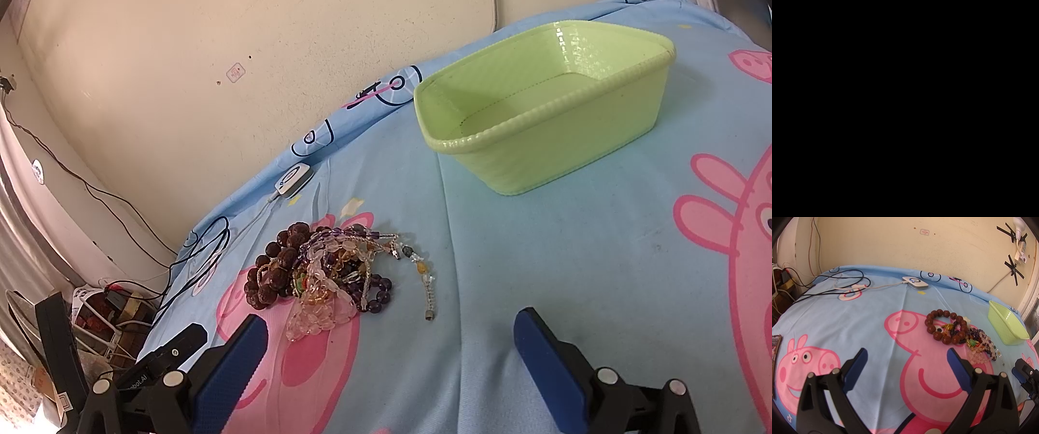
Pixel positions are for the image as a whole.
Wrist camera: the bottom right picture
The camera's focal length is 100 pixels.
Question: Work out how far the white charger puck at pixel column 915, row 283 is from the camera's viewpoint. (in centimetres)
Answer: The camera is 32.8 centimetres from the white charger puck at pixel column 915, row 283.

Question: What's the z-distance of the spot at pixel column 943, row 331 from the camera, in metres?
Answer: I'd say 0.194 metres.

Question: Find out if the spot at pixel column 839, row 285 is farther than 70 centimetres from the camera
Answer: No.

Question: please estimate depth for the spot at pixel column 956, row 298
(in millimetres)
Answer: 322 millimetres from the camera.

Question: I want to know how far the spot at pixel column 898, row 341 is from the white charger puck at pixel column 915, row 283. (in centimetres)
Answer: ~23.7 centimetres

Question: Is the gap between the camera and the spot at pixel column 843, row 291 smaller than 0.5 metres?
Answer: Yes.

